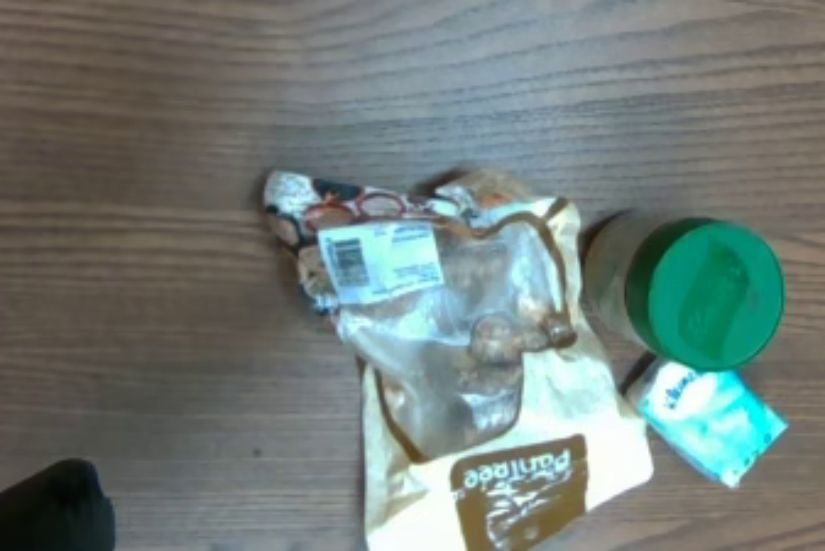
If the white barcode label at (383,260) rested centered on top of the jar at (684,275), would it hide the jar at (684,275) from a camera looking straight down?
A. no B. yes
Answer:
A
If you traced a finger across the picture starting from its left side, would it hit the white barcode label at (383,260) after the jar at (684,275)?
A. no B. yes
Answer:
A
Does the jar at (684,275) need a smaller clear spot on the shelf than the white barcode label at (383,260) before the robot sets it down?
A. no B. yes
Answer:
A
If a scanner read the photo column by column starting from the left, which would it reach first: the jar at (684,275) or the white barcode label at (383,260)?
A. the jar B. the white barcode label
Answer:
B
